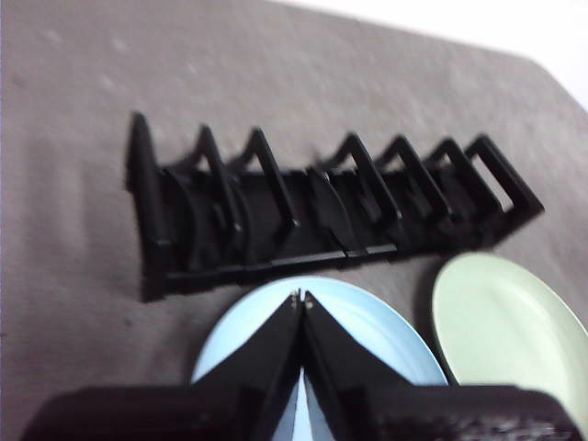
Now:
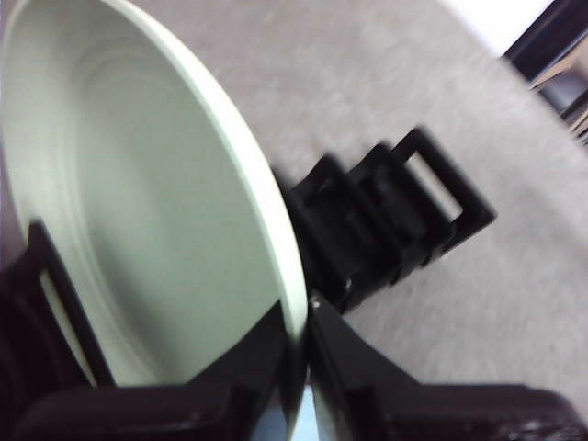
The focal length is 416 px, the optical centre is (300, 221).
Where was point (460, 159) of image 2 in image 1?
[529, 184]
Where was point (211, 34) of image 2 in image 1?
[323, 63]
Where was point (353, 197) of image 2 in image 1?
[414, 167]
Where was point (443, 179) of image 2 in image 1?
[499, 176]
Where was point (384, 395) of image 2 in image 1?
on the gripper
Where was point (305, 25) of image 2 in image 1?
[400, 65]
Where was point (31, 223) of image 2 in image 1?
[199, 130]
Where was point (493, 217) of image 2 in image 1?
[539, 209]
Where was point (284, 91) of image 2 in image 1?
[374, 107]
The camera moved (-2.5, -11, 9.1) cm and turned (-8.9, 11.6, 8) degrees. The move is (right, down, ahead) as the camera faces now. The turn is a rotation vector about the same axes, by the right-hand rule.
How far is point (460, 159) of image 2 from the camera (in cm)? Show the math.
Same point in image 1: (529, 184)
Lens distortion: small
With the camera's turn undone = (529, 184) rotated by (8.9, -11.6, -8) degrees = (423, 99)
Parallax in y = 99 - 159 = -60 px
Pixels from centre = 99 - 221 = -122 px
Depth = (focal length * move down - pixels from centre * move ahead) / parallax = (416 * (-11) - (-122) * 9.1) / (-60) = (-4576 - (-1110.2)) / (-60) = -3465.8 / (-60) = 57.8 cm
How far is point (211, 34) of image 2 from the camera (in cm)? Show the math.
Same point in image 1: (323, 63)
Lens distortion: small
With the camera's turn undone = (323, 63) rotated by (8.9, -11.6, -8) degrees = (208, -15)
Parallax in y = -15 - 34 = -49 px
Pixels from centre = -15 - 221 = -236 px
Depth = (focal length * move down - pixels from centre * move ahead) / parallax = (416 * (-11) - (-236) * 9.1) / (-49) = (-4576 - (-2147.6)) / (-49) = -2428.4 / (-49) = 49.6 cm
